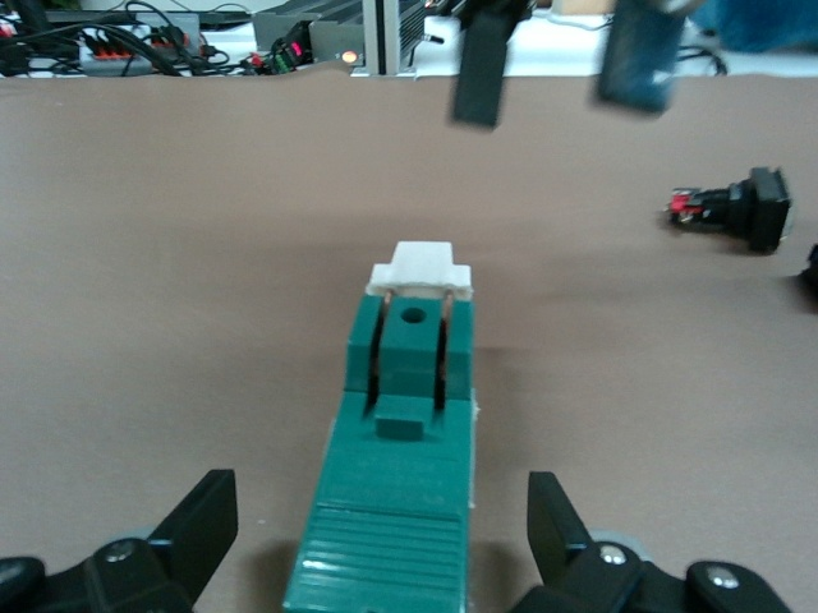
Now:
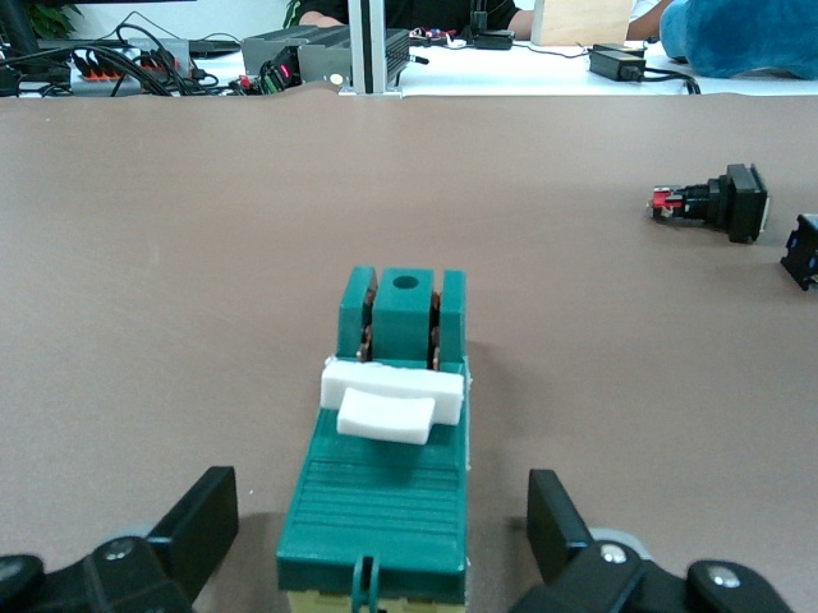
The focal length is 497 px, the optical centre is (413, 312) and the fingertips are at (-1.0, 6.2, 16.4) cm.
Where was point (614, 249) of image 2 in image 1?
[628, 257]
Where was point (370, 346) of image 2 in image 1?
[377, 383]
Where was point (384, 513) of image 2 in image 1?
[387, 565]
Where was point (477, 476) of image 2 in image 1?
[480, 503]
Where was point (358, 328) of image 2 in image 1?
[366, 365]
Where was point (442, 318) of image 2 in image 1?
[449, 356]
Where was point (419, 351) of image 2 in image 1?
[426, 388]
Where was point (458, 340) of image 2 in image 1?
[465, 378]
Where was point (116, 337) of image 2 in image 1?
[129, 350]
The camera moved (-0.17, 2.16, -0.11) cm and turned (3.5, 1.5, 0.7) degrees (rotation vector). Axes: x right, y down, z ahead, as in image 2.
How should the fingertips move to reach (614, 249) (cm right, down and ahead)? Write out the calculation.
Match in image 1: (628, 257)
Lens distortion: small
Corrected for the turn = (628, 257) rotated by (-3.5, -1.5, -0.7) degrees = (611, 285)
Parallax in y = 285 - 249 = 36 px
Pixels from centre = 285 - 312 = -27 px
Depth = (focal length * move down - pixels from centre * move ahead) / parallax = (497 * 2.16 - (-27) * (-0.11)) / 36 = (1073.52 - 2.97) / 36 = 1070.55 / 36 = 29.7 cm
Right of the camera = (x - centre x) * depth / focal length = (614 - 413) * 29.7 / 497 = 12.0 cm
Down from the camera = (y - centre y) * depth / focal length = (249 - 312) * 29.7 / 497 = -3.8 cm
Offset = (right, down, depth) - fingertips = (12.0, -3.8, 29.7) - (-1.0, 6.2, 16.4) = (13.0, -10.0, 13.3) cm
Between the fingers? no
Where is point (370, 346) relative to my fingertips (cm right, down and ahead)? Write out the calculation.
Match in image 1: (377, 383)
Lens distortion: small
Corrected for the turn = (377, 383) rotated by (-3.5, -1.5, -0.7) degrees = (365, 415)
Parallax in y = 415 - 346 = 69 px
Pixels from centre = 415 - 312 = 103 px
Depth = (focal length * move down - pixels from centre * move ahead) / parallax = (497 * 2.16 - 103 * (-0.11)) / 69 = (1073.52 - (-11.33)) / 69 = 1084.85 / 69 = 15.7 cm
Right of the camera = (x - centre x) * depth / focal length = (370 - 413) * 15.7 / 497 = -1.4 cm
Down from the camera = (y - centre y) * depth / focal length = (346 - 312) * 15.7 / 497 = 1.1 cm
Offset = (right, down, depth) - fingertips = (-1.4, 1.1, 15.7) - (-1.0, 6.2, 16.4) = (-0.4, -5.1, -0.7) cm
Between the fingers? no
